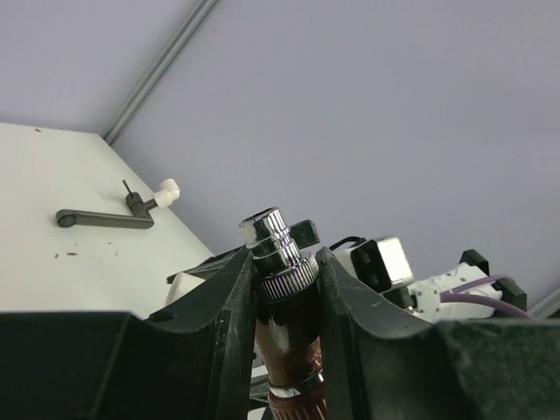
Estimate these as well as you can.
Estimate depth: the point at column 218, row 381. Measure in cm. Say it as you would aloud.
six centimetres

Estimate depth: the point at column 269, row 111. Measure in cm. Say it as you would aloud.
eighty-one centimetres

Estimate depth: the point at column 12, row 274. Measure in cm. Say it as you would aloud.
forty-three centimetres

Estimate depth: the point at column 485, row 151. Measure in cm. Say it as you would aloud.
seventy-two centimetres

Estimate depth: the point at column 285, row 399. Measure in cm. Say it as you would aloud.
twelve centimetres

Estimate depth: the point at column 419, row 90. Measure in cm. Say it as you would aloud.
seventy-four centimetres

